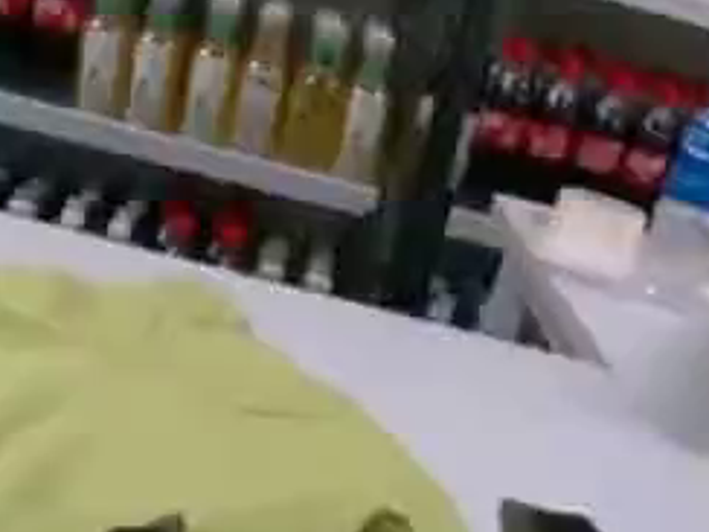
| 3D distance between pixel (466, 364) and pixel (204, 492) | 25.6 cm |
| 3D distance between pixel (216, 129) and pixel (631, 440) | 90.1 cm |
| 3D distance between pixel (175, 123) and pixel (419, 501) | 101.6 cm |
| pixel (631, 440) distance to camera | 53.8 cm |
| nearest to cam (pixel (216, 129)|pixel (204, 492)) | Pixel (204, 492) |
